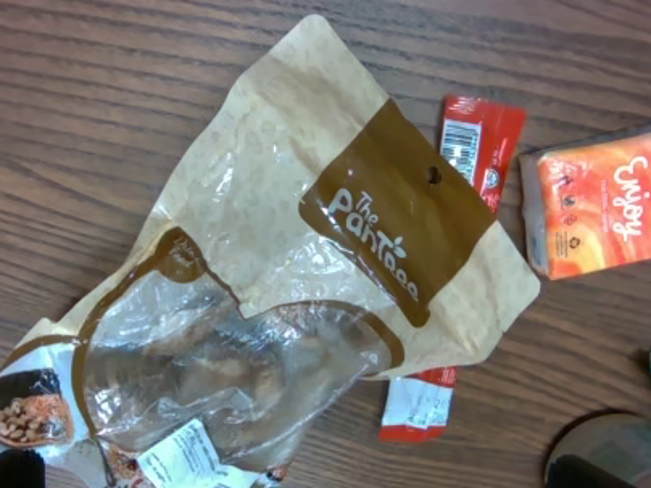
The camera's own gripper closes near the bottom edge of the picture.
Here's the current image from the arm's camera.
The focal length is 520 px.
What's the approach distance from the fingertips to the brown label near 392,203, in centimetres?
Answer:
Roughly 12.2 centimetres.
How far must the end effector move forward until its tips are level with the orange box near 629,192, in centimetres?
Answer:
Roughly 12.8 centimetres.
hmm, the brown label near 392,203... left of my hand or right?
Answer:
Right.
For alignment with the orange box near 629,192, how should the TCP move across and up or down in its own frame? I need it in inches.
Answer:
5.1 inches to the right, then 0.8 inches up.
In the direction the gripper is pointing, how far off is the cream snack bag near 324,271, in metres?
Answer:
Roughly 0.111 metres.
